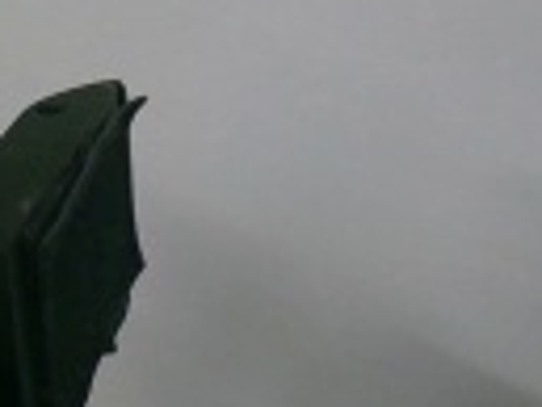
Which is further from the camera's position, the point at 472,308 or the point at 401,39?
the point at 401,39

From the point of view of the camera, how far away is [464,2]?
6.73 inches

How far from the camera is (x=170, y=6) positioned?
181mm

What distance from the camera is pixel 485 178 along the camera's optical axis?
5.74 inches

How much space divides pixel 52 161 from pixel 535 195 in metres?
0.086

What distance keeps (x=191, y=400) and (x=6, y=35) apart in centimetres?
9.0

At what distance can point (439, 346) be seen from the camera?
0.425 ft

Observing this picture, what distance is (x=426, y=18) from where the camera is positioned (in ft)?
0.557

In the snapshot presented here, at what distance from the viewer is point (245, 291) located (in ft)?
0.456

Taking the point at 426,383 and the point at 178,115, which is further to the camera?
the point at 178,115

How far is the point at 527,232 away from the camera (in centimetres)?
13.9

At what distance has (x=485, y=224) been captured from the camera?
5.52 inches

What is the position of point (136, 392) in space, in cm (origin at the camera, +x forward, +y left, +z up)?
(13.2, 1.9, -2.6)

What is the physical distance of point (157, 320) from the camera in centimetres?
13.8

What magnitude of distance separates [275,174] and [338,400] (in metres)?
0.041

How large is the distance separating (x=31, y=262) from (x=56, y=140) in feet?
0.057

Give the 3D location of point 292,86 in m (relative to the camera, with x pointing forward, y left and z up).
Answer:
(0.164, -0.004, 0.021)

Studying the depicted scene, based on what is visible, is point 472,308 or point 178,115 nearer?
point 472,308

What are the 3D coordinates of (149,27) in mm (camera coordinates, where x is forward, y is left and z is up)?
(178, 24, 35)

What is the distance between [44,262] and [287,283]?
0.231 ft
